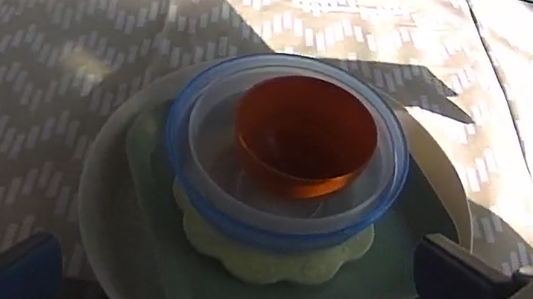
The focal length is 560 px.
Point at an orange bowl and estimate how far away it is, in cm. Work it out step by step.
Position in the image: (304, 140)
Edge pixels: (235, 137), (377, 137)
Span in the image = 377 - 235 = 142 px
True span ≈ 6.5 cm
Depth = focal length × true span / span in the image = 560 × 6.5 / 142 = 25.6 cm
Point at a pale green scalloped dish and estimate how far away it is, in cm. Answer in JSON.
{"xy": [274, 267], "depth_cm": 22.7}
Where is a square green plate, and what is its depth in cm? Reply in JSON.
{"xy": [334, 289], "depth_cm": 23.5}
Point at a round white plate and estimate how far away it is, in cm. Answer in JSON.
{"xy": [118, 215], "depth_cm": 24.3}
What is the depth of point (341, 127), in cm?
26.3
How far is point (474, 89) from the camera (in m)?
0.354
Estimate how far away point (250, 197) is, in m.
0.225
